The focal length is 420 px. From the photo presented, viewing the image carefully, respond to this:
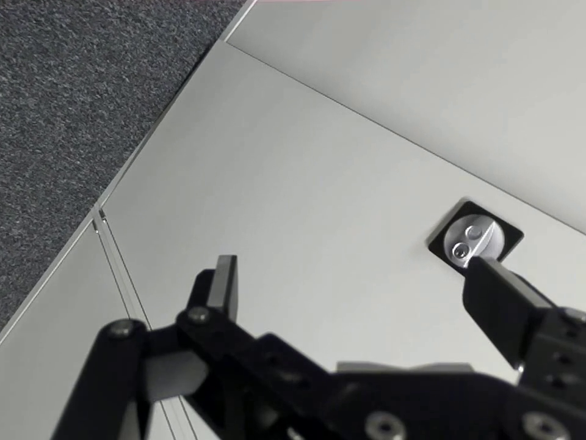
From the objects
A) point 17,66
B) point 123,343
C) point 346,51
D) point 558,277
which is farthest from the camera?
point 17,66

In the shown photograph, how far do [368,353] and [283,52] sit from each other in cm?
74.4

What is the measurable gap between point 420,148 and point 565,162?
19.6cm

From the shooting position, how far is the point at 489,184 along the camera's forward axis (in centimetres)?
60.2

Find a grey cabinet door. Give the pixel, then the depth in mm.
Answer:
[310,201], 772 mm

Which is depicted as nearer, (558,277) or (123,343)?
(123,343)

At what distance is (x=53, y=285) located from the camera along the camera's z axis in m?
1.284

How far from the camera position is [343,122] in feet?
2.621

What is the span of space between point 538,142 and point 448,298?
24.6 cm

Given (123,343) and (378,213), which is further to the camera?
(378,213)

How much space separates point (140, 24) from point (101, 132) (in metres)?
0.328

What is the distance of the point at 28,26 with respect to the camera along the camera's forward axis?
0.985m

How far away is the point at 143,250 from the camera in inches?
41.08

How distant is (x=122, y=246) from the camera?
1114 mm

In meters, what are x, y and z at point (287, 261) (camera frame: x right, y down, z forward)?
(-0.010, 0.074, 0.751)

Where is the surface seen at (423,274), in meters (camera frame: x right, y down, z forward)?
(0.184, 0.077, 0.605)

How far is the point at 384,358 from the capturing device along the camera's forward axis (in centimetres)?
58.9

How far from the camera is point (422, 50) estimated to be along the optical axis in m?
0.768
